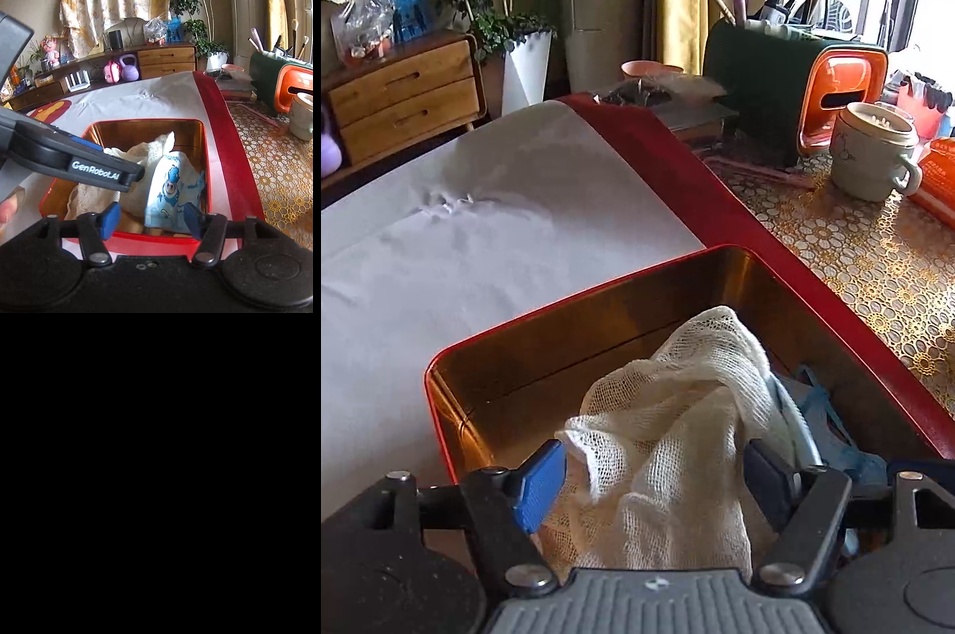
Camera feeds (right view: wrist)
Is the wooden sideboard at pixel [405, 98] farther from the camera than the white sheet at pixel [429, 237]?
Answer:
yes
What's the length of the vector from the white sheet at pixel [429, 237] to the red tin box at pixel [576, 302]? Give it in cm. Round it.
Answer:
approx. 22 centimetres
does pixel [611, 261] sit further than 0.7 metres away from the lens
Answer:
no
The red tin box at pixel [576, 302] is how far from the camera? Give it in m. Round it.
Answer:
approx. 0.21 metres
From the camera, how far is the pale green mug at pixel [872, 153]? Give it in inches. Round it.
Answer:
approx. 14 inches
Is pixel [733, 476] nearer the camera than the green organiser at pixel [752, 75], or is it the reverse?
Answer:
pixel [733, 476]
